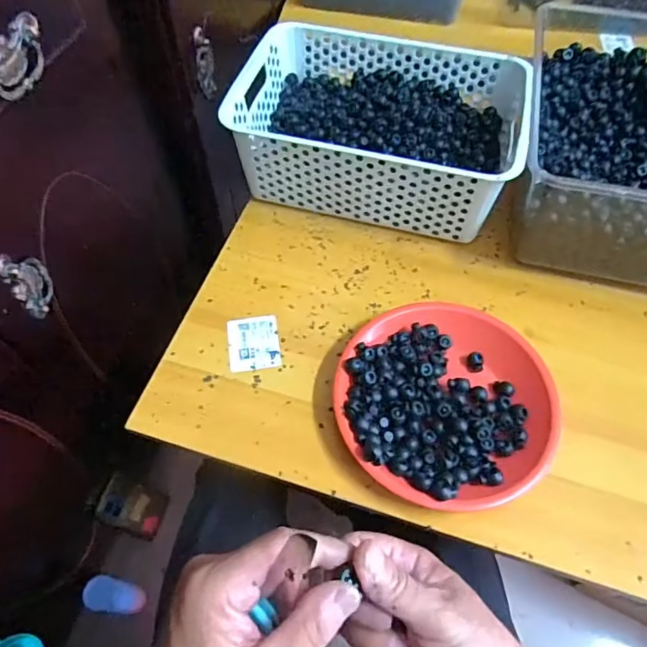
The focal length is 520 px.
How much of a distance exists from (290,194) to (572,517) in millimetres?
426

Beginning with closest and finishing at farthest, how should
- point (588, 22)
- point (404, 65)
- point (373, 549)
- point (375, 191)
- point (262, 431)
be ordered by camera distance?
1. point (373, 549)
2. point (262, 431)
3. point (375, 191)
4. point (404, 65)
5. point (588, 22)

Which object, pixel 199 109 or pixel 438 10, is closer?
pixel 199 109

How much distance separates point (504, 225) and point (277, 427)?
13.79 inches

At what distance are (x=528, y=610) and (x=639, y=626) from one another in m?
0.166

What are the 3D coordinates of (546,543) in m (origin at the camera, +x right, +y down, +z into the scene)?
(0.181, 0.179, 0.422)

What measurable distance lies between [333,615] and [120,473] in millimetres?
624

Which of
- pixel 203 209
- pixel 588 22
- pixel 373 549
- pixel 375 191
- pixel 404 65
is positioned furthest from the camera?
pixel 588 22

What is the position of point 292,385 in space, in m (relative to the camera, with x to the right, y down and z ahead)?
(-0.029, 0.059, 0.497)

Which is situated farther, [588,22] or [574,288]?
[588,22]

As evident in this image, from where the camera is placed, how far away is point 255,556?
0.268 m

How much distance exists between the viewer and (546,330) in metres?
0.539

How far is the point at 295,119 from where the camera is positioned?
0.637m

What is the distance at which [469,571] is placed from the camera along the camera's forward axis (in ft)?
1.721

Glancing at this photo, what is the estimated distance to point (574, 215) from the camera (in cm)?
48.6

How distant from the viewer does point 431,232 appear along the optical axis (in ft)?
1.907

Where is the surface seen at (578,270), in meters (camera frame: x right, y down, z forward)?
(0.263, -0.055, 0.535)

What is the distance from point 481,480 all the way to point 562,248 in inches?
9.72

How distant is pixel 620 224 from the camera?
48.9 centimetres

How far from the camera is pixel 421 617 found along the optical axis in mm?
279

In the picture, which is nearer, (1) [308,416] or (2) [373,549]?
(2) [373,549]

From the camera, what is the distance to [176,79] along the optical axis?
64.3cm

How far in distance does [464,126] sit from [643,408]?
0.364 metres
